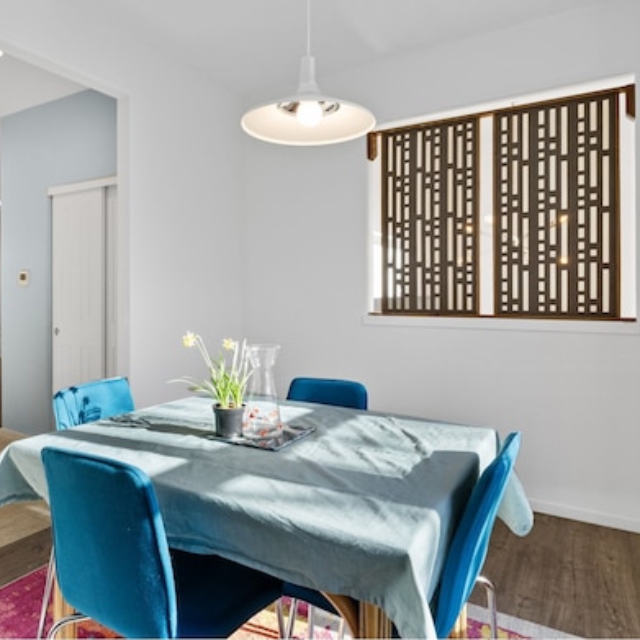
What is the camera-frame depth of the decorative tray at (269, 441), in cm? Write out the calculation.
Edges: (213, 439), (312, 426)
Actual size parallel to the image plane ≈ 34.2 cm
Size in pixels = √((312 − 213)² + (439 − 426)²) = 100 px
Focal length ≈ 530 px
Depth = focal length × actual size ÷ size in pixels = 530 × 34.2 ÷ 100 = 181.3 cm
